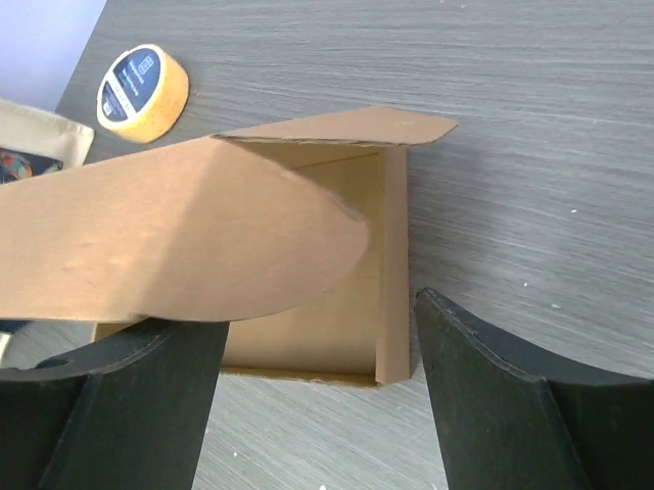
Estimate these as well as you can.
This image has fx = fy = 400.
**Question:** In the picture, is moving to the tape roll from the centre a move towards or away from the left edge?
**Answer:** towards

**Question:** Sliding the tape roll straight sideways out of the frame, which way is the shorter trip, right or left?
**Answer:** left

